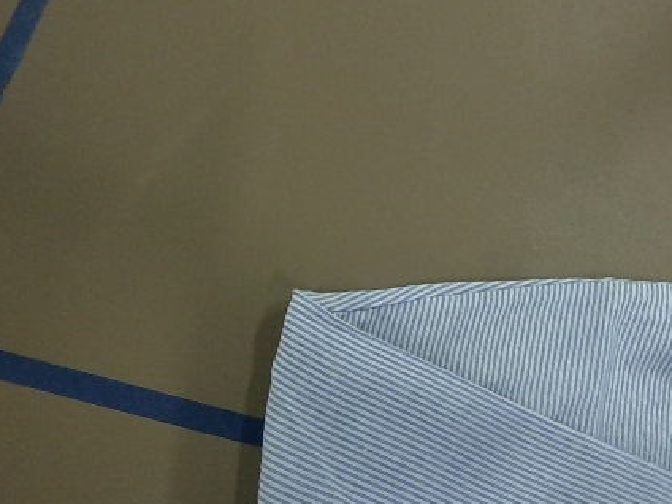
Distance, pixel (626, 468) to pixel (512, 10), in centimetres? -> 21.2
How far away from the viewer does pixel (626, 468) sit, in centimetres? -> 29.1
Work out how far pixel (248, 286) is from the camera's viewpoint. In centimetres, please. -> 29.2
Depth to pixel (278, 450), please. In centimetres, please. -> 27.6
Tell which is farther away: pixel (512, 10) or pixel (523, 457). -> pixel (512, 10)
